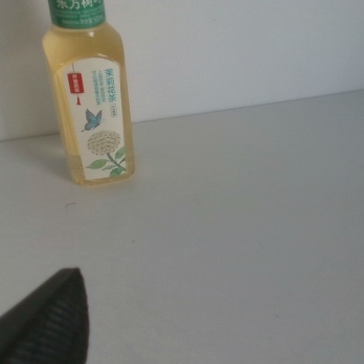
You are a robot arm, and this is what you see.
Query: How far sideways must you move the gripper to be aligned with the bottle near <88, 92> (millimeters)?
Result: Left by 110 millimeters
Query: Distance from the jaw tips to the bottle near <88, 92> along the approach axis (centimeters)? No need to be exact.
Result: 28 centimeters
